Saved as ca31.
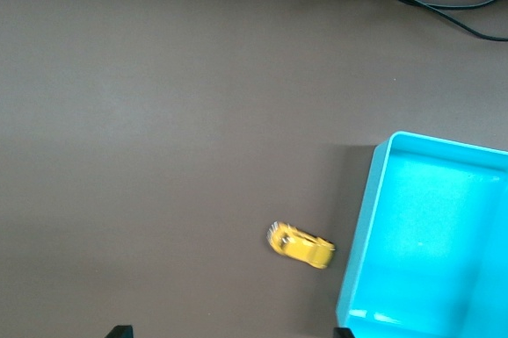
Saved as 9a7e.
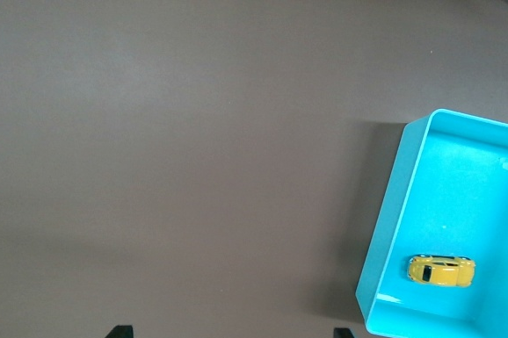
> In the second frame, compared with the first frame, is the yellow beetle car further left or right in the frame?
right
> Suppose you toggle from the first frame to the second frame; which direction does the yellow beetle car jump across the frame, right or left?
right
